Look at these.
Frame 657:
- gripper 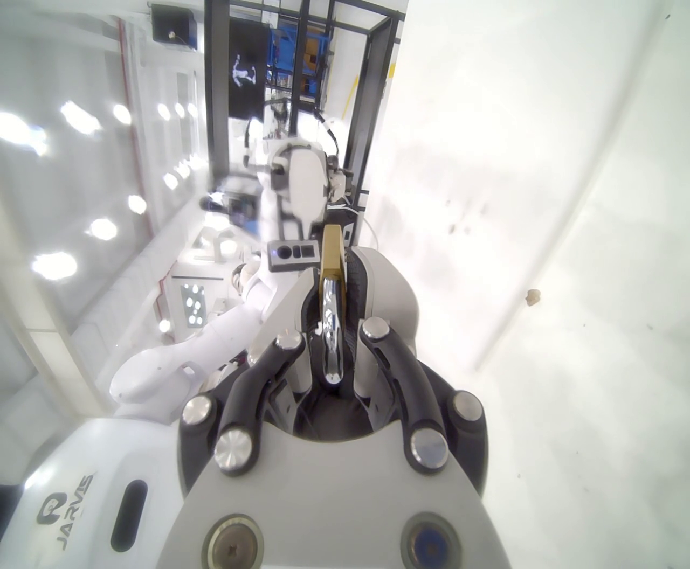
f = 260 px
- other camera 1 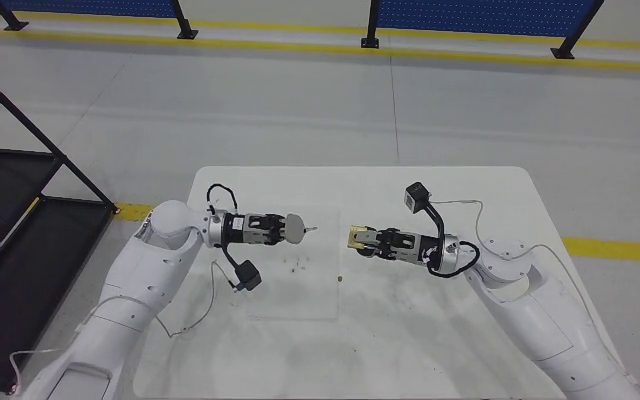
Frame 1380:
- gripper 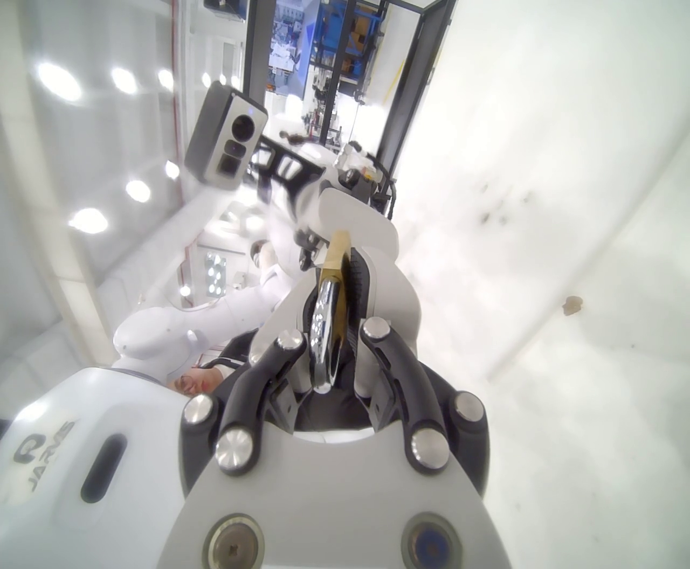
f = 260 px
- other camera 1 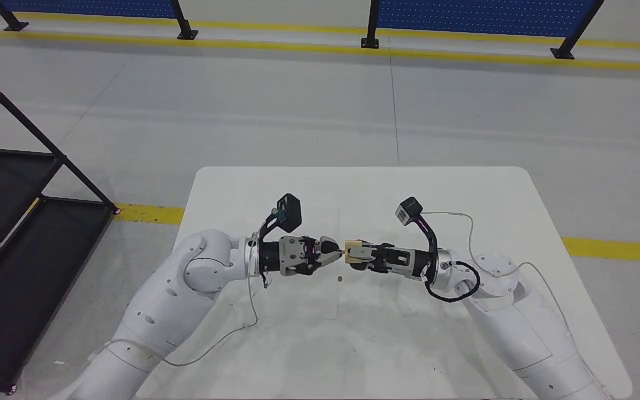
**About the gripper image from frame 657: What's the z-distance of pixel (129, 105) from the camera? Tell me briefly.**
Estimated at 3.82 m.

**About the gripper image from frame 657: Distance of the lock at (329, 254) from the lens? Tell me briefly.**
The lock at (329, 254) sits about 0.11 m away.

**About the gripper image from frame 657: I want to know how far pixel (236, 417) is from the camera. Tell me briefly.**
The depth is 0.06 m.

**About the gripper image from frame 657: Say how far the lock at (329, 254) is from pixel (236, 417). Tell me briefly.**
Somewhere around 0.07 m.

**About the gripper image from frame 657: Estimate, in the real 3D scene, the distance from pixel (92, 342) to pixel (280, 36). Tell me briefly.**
Roughly 4.79 m.

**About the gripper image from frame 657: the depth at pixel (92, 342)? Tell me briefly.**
Somewhere near 3.64 m.

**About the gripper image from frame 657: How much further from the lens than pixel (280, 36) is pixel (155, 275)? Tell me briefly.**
1.76 m, approximately.

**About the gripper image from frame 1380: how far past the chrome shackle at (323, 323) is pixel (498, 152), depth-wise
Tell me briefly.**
Looks like 0.16 m.

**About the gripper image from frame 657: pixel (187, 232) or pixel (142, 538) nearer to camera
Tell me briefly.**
Pixel (142, 538), I think.

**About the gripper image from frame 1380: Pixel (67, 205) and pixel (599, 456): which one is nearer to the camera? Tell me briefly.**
The closer one is pixel (599, 456).

